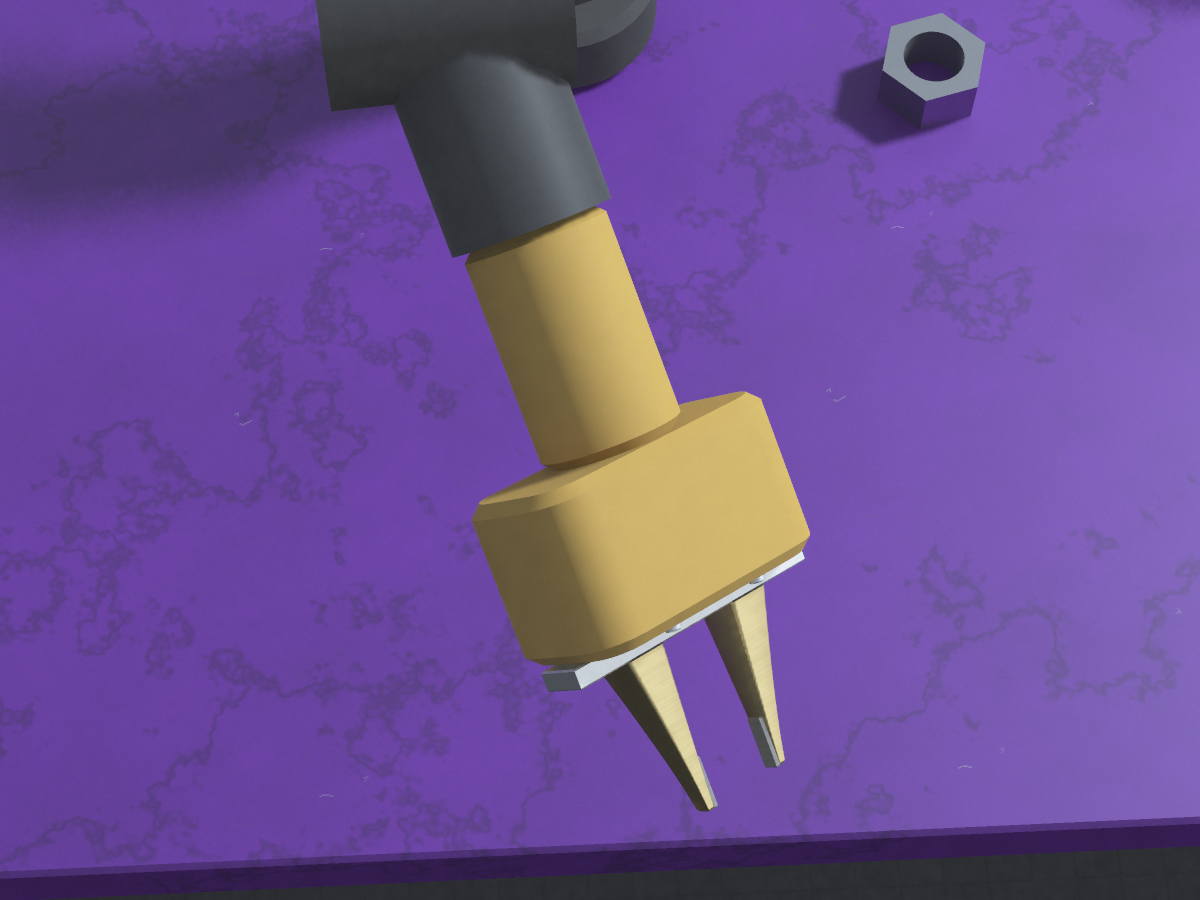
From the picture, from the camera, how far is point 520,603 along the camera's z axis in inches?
26.16

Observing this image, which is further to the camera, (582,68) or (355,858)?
(582,68)

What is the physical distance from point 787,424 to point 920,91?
0.152 metres

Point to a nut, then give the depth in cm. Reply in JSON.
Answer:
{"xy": [941, 50], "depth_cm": 99.7}

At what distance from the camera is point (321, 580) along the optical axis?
897mm

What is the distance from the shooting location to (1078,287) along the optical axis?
0.957 meters

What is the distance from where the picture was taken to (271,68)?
3.285ft

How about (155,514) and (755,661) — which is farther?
(155,514)

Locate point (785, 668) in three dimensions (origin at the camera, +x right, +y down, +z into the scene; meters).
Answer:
(0.067, 0.079, 0.883)

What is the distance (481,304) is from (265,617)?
0.257m

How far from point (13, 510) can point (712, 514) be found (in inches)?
13.55

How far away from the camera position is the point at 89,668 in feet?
2.887

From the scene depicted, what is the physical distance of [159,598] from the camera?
0.893 m

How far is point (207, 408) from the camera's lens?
3.047 ft

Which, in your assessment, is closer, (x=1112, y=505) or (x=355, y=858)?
(x=355, y=858)

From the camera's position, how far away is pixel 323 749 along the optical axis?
867 mm

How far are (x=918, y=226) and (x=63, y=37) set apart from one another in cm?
35.9

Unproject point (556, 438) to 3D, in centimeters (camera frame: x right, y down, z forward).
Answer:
(-1.2, -0.3, 66.6)
